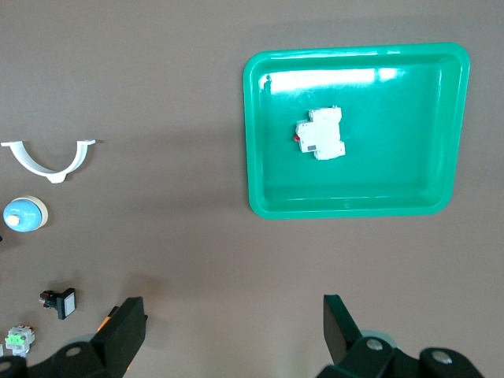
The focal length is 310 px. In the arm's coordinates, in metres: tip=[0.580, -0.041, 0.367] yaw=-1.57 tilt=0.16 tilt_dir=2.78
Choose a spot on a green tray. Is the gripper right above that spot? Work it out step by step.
Green tray: pixel (399, 94)
Where the gripper would land: (256, 170)
Error right in the picture ~ 0.226 m
Error up in the picture ~ 0.118 m
Picture right, in the arm's axes = (cos(yaw), sin(yaw)) = (cos(-1.57), sin(-1.57)) = (0.001, -1.000)
Picture up, in the arm's axes = (-sin(yaw), cos(yaw)) = (1.000, 0.001)
Move = error right * picture right + error up * picture up = 0.226 * (0.001, -1.000) + 0.118 * (1.000, 0.001) = (0.118, -0.226) m
New position = tip + move = (0.580, -0.041) + (0.118, -0.226) = (0.698, -0.267) m
Length of the move = sqrt(0.118**2 + (-0.226)**2) = 0.255 m
Lined up (within 0.02 m)? 0.255 >= 0.02, so no
